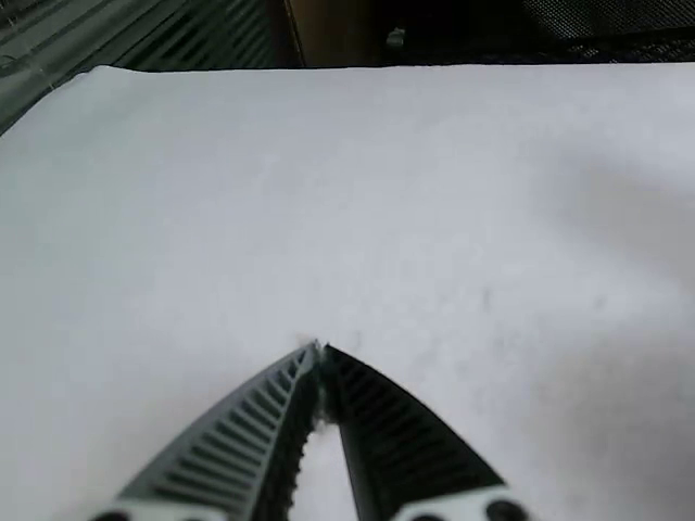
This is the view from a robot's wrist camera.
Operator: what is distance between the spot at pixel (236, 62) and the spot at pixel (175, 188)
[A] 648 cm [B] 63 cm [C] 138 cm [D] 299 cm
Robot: [B]
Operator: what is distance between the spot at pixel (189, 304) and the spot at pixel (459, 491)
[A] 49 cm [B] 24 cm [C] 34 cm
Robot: [B]
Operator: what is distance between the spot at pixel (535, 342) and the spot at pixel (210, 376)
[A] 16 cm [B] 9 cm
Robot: [A]
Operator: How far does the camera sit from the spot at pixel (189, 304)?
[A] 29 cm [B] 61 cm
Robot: [A]
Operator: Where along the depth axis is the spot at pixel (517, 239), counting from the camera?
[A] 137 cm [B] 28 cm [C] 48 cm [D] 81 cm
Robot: [B]
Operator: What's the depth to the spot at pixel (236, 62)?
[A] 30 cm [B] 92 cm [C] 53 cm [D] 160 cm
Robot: [B]
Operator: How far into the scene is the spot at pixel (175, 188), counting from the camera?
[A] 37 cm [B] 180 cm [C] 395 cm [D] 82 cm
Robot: [A]
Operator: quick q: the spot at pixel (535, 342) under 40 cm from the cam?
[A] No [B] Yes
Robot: [B]
